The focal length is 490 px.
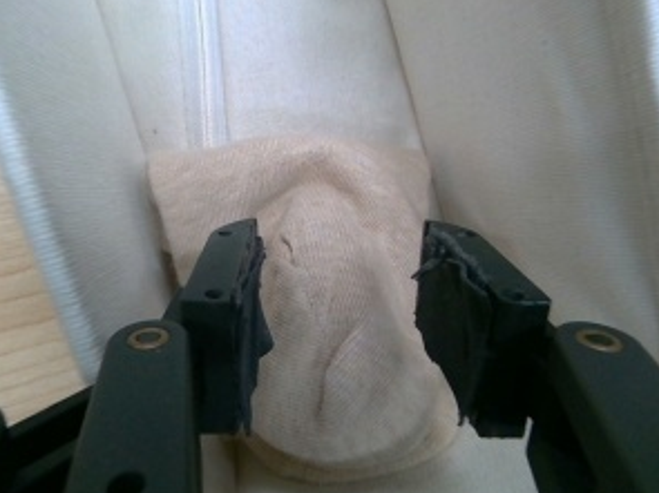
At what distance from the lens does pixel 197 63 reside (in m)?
0.154

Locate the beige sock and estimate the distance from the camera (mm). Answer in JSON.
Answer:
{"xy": [333, 311], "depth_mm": 125}

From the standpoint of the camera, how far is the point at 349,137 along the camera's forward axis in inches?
6.59

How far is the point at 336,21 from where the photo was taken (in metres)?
0.164

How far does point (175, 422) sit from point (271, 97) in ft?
0.418

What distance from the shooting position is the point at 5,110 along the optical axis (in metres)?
0.064

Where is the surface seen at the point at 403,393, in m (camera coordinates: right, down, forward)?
(0.019, 0.038, 0.126)

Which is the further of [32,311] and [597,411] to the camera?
[32,311]

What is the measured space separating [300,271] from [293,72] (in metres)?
0.078

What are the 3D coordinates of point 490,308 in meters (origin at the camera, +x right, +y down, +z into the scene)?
(0.025, 0.010, 0.078)

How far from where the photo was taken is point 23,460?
0.195ft

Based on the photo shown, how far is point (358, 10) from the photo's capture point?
0.545 feet

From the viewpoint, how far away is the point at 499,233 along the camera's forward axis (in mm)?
137

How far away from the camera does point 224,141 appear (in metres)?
0.157

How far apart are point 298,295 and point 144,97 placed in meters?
0.086

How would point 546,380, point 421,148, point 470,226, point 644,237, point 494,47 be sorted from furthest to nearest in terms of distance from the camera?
point 421,148 > point 470,226 > point 494,47 > point 644,237 > point 546,380

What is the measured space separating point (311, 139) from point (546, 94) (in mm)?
60

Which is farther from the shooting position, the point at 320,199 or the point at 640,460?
the point at 320,199
